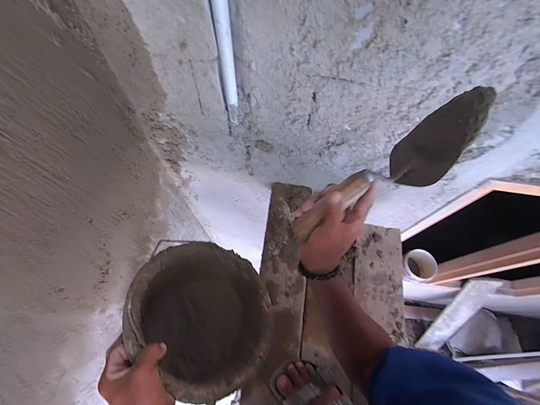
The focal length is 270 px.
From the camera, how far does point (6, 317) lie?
0.364 m

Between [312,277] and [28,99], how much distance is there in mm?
441

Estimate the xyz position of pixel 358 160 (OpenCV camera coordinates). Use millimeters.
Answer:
(209, -99, 641)

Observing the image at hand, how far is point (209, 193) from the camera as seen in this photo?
0.901 meters

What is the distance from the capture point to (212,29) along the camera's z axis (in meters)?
0.404

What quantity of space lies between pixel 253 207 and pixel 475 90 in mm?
718

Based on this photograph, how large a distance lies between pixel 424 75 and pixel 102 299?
730 mm

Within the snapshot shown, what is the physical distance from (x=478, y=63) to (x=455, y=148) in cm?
18.2

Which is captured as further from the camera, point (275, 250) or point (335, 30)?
point (275, 250)

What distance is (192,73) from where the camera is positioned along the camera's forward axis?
1.577ft

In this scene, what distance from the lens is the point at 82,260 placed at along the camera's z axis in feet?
1.630

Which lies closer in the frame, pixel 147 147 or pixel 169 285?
pixel 169 285

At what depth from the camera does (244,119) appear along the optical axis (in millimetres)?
572

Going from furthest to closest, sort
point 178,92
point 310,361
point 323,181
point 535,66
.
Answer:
point 323,181
point 310,361
point 178,92
point 535,66

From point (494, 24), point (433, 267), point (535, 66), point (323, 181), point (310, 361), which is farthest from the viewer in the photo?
point (433, 267)

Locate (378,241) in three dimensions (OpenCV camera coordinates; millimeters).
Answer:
(281, 102, 701)

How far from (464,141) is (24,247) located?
0.572m

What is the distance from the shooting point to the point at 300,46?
40.2 centimetres

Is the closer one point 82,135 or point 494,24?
point 494,24

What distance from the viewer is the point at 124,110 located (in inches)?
21.66

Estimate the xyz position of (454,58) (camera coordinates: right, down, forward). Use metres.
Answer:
(0.261, -0.204, 0.385)

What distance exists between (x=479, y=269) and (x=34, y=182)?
1.846 m

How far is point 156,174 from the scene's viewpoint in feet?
2.373
